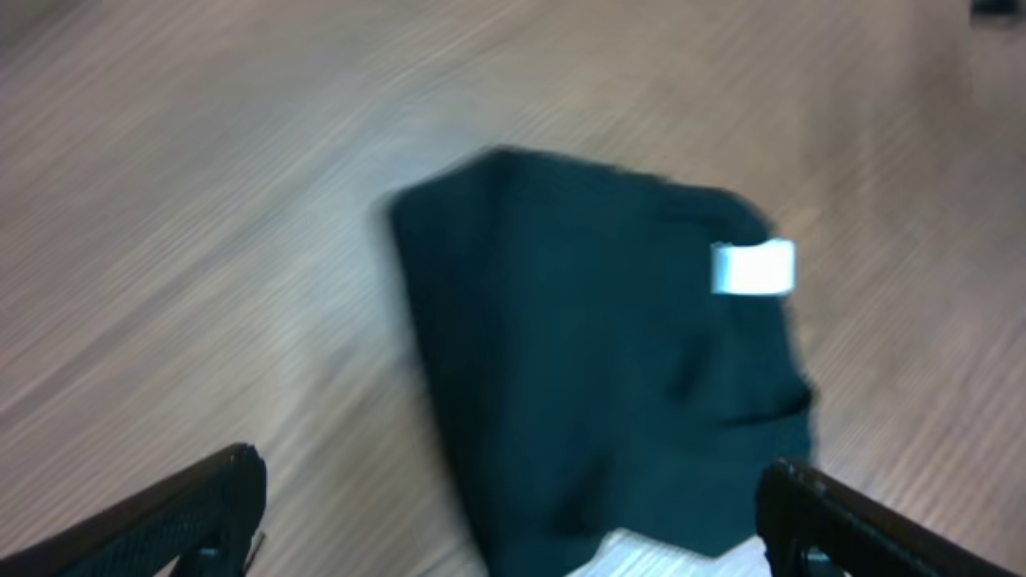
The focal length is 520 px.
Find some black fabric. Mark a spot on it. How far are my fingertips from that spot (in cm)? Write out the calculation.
Where the fingertips would meet: at (509, 474), depth ≈ 9.5 cm
Black fabric: at (621, 398), depth ≈ 31.4 cm
Ahead = object depth - fingertip depth = 31.4 - 9.5 = 21.9 cm
Right of the fingertips ≈ 6.5 cm
Down from the fingertips ≈ 3.1 cm
Distance = √(ahead² + right² + down²) = √(21.9² + 6.5² + 3.1²) = 23.1 cm
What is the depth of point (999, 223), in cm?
36.6
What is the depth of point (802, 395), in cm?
33.4
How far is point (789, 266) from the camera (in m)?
0.342
